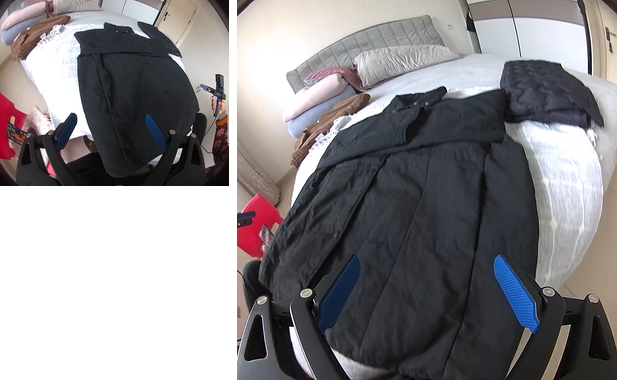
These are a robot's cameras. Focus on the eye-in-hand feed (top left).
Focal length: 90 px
How far off is the white bedspread at (57, 60) from whoever took this picture in mm? No need to be exact.
=> approx. 290 mm
the depth at the surface at (108, 84) in mm? No need to be exact.
=> approx. 245 mm
Now find how far the surface at (122, 60) is from the surface at (108, 84). Answer in mm. No need to be exact.
=> approx. 143 mm
